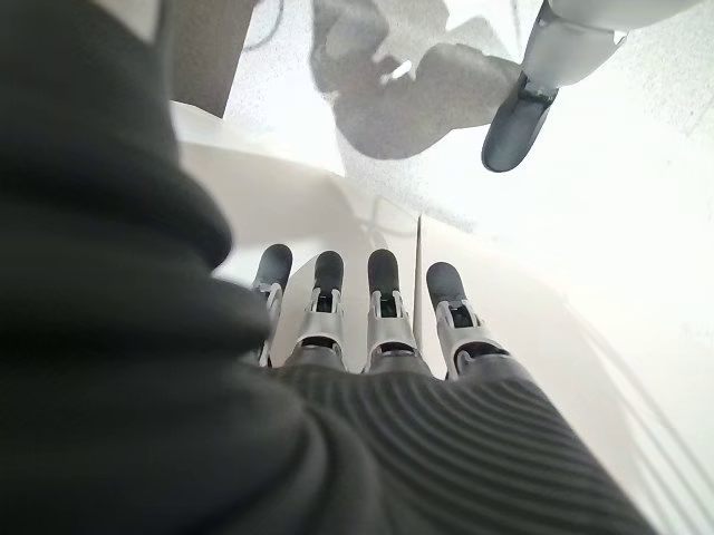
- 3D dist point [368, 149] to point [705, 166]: 19.2 in
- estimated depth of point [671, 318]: 20.9 in
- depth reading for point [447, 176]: 21.7 in
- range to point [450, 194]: 22.0 in
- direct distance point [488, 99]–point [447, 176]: 4.8 in
